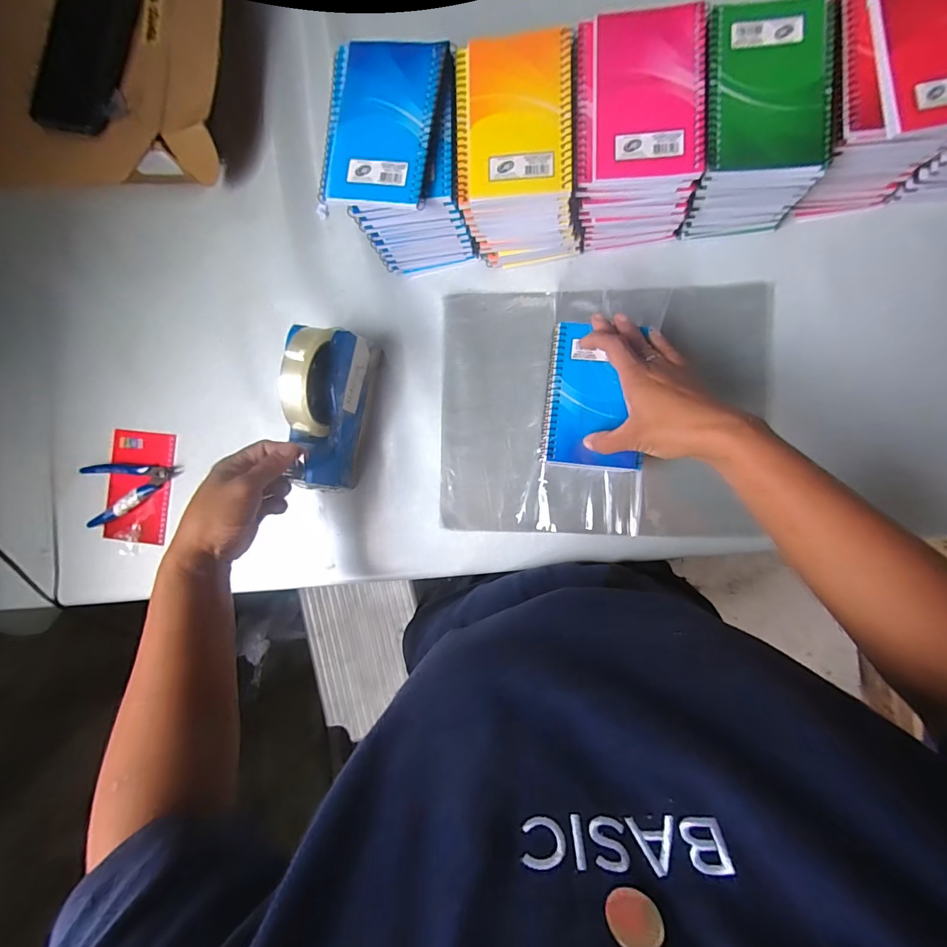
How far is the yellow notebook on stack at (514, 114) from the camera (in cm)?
33.9
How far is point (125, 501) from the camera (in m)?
0.49
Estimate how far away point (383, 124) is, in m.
0.34
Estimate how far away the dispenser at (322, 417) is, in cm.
41.4
